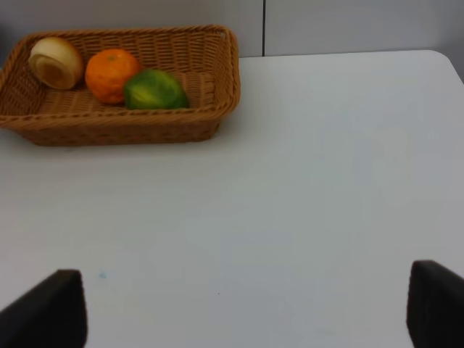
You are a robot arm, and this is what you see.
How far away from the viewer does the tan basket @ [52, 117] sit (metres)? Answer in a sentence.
The range from the camera to the tan basket @ [52, 117] is 0.487m.
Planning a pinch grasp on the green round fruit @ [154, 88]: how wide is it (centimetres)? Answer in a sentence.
The green round fruit @ [154, 88] is approximately 6.8cm in width.
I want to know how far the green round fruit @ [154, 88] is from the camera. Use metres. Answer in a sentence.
From where the picture was taken, the green round fruit @ [154, 88] is about 0.506m away.
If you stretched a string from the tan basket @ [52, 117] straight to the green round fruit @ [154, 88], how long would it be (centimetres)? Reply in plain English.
Straight-line distance, the tan basket @ [52, 117] to the green round fruit @ [154, 88]: 11.6cm.
